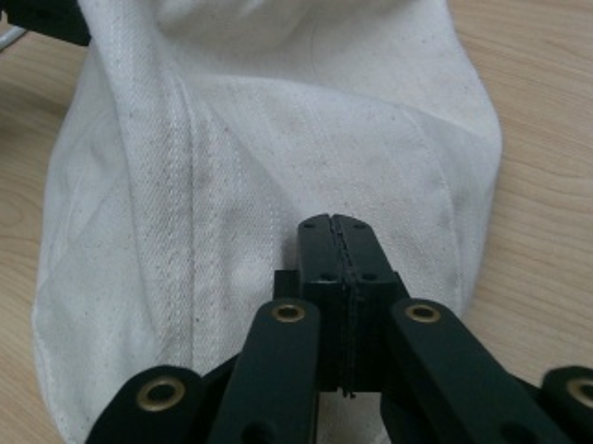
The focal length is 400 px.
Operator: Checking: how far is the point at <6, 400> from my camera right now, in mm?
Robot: 142 millimeters, roughly.
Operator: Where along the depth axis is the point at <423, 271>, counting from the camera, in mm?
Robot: 127 millimeters, roughly.
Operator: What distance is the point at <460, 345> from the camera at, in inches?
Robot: 2.4 inches from the camera.
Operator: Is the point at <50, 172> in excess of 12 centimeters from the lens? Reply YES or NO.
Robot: YES
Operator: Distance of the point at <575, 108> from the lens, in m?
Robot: The camera is 0.200 meters from the point at <575, 108>.
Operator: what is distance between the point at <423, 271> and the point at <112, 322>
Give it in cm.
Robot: My estimate is 9.9 centimeters.
